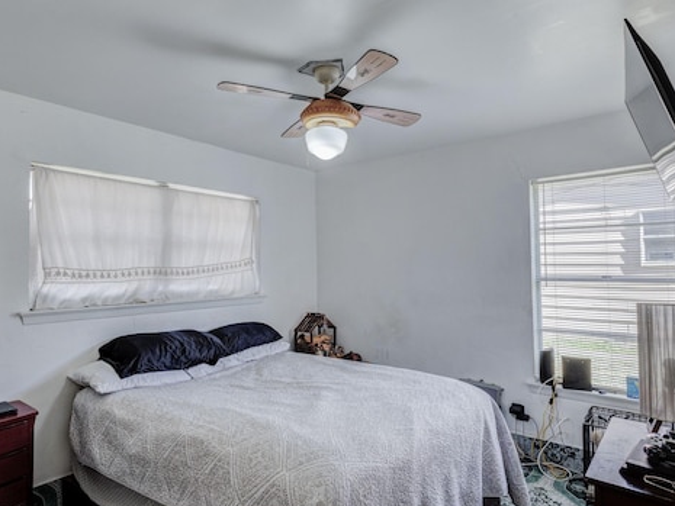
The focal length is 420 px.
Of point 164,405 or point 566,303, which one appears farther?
point 566,303

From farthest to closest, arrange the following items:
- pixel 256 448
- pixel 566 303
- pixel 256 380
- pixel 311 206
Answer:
pixel 311 206 > pixel 566 303 > pixel 256 380 > pixel 256 448

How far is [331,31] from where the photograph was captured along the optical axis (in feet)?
6.33

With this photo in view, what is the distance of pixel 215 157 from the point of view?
3701 mm

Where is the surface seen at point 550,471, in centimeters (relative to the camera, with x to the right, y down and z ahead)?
(146, 152, 302)

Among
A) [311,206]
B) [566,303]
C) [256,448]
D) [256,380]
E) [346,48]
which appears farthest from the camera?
[311,206]

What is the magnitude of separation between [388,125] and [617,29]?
59.6 inches

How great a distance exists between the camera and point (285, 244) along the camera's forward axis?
4.38m

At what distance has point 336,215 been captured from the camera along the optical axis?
4.60 metres

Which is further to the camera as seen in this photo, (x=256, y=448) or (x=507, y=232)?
(x=507, y=232)

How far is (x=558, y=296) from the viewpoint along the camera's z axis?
3406 mm

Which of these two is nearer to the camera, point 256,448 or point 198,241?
point 256,448

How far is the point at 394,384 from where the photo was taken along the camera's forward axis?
8.59 feet

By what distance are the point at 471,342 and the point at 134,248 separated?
9.37ft

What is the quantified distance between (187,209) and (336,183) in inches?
67.5

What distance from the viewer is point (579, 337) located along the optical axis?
3.31 metres

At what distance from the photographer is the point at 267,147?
3.74m

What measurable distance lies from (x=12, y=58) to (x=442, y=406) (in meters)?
2.87

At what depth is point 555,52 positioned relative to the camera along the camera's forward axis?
2.23 m

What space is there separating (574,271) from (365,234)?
1.87 metres

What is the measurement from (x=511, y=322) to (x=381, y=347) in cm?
128

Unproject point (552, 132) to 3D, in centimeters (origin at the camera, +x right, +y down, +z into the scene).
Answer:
(164, -93, 336)

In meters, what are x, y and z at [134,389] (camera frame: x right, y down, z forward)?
(-1.26, 0.84, 2.52)
